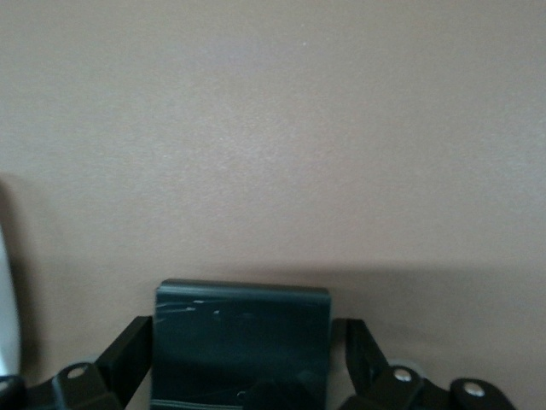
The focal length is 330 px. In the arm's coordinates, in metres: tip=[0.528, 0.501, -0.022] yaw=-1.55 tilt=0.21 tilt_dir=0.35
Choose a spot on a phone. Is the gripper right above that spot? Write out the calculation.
Phone: pixel (242, 342)
Going straight down, the gripper lands at: (253, 326)
Gap right in the picture: about 0.000 m
Gap up in the picture: about 0.003 m
Picture right, in the arm's axes = (cos(yaw), sin(yaw)) = (cos(-1.55), sin(-1.55)) = (0.021, -1.000)
Picture up, in the arm's axes = (-sin(yaw), cos(yaw)) = (1.000, 0.021)
Move = gap right * picture right + gap up * picture up = 0.000 * (0.021, -1.000) + 0.003 * (1.000, 0.021) = (0.003, 0.000) m
New position = tip + move = (0.528, 0.501) + (0.003, 0.000) = (0.531, 0.501) m
Distance to move = sqrt(0.003^2 + 0.000^2) = 0.003 m
Lined up (within 0.02 m)? 0.003 < 0.02, so yes
